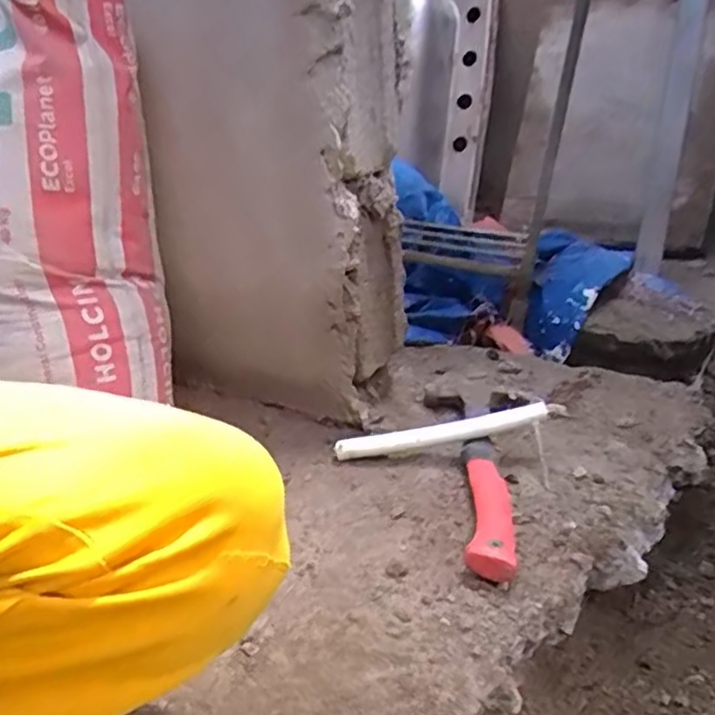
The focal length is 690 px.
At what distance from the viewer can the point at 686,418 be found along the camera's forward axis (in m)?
0.79

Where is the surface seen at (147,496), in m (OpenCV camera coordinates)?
(-0.106, 0.070, 0.347)

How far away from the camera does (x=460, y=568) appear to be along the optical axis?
0.60m

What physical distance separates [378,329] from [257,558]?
1.516 feet

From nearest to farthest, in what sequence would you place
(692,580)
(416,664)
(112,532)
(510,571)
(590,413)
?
(112,532) < (416,664) < (510,571) < (692,580) < (590,413)

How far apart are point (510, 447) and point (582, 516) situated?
157 mm

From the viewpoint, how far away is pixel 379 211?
2.535 feet

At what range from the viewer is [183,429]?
1.300 feet

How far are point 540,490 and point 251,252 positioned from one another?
41.4 cm

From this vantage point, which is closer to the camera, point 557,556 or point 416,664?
point 416,664

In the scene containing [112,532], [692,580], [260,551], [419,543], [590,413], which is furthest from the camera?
[590,413]

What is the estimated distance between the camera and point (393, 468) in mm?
741

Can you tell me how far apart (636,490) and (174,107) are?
2.075ft

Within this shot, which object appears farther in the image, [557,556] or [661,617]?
[661,617]

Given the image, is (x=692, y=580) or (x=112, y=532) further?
(x=692, y=580)

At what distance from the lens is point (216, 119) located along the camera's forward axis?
734mm

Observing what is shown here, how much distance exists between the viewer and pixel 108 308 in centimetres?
72.8

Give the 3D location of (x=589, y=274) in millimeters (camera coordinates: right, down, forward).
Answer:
(382, -137, 1135)

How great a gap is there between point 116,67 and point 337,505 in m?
0.50

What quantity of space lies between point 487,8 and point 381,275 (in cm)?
125.5

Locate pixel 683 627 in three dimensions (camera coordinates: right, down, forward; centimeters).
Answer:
(32.0, 26.5, 67.8)

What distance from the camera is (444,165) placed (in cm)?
174.9

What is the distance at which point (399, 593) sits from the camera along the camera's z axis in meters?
0.58
